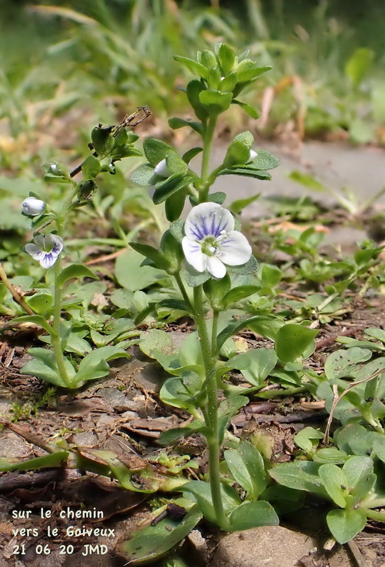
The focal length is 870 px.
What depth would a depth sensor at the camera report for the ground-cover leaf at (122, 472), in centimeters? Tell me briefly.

The ground-cover leaf at (122, 472) sits about 10.1 cm away.

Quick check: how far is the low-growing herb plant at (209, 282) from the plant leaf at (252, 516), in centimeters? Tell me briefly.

About 2.6 cm, straight-line.

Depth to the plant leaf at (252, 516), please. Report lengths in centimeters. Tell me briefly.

9.3 cm from the camera.

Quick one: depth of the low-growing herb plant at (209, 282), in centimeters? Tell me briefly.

Its depth is about 9.1 cm.

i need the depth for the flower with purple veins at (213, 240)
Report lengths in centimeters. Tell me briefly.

Roughly 9.0 cm from the viewpoint.

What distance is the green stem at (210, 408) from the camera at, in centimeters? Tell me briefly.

Maybe 9.2 cm.

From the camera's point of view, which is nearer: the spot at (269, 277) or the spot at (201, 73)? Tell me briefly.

Closer: the spot at (201, 73)

